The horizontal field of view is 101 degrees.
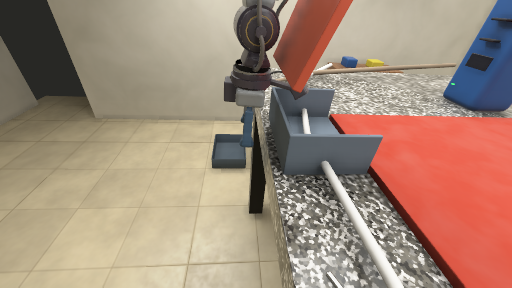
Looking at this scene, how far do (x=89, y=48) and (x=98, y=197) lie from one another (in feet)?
3.569

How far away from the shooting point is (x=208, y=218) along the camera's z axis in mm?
1075

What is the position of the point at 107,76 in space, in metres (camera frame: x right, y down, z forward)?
(-1.137, -0.517, 1.628)

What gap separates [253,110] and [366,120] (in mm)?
254

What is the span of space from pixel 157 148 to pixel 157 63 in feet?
2.112

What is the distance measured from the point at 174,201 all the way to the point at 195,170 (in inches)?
10.19

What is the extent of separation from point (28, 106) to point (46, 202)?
1350 mm

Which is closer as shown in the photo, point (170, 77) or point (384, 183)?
point (384, 183)

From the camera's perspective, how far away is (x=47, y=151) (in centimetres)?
142.6

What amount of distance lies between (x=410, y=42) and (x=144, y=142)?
216.5cm

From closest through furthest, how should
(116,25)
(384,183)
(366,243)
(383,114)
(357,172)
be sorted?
(366,243) → (384,183) → (357,172) → (383,114) → (116,25)

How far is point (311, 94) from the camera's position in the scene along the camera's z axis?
1.415 ft

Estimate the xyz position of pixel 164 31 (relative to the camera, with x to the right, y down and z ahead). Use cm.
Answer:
(-63.9, -78.5, 148.4)

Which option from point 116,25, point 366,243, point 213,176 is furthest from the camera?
point 116,25

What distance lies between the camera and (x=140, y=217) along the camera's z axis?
1057 millimetres

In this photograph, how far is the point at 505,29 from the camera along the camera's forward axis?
1.564 ft

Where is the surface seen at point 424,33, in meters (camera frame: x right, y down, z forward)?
(1.279, -0.839, 1.614)

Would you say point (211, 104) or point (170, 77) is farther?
point (211, 104)

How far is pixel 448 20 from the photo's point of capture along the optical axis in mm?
1575

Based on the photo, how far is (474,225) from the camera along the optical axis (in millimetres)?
244

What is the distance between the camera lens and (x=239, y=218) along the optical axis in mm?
1086

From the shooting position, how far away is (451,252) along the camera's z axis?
21.5cm
